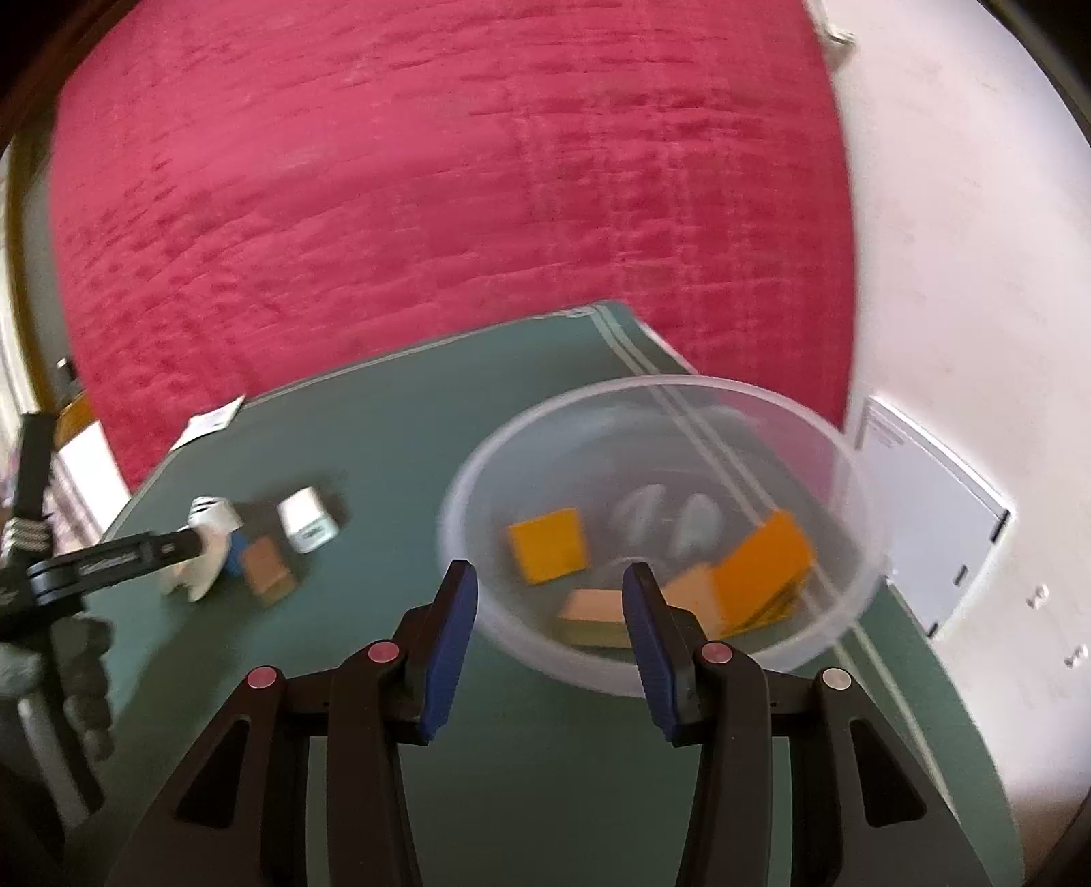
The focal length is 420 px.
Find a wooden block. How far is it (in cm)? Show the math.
Pixel: (547, 543)
Edges: (515, 557), (583, 535)
Span in the image = sqrt((583 - 515)^2 + (557 - 535)^2) = 71 px
Physical span: about 3.3 cm
Depth = focal length * physical span / span in the image = 420 * 3.3 / 71 = 19.5 cm
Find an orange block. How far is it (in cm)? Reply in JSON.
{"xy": [759, 580], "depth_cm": 15.4}
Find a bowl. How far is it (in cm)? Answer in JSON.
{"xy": [672, 469], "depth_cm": 25.7}
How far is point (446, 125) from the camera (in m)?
0.442
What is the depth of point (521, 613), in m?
0.184
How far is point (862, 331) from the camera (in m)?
0.633
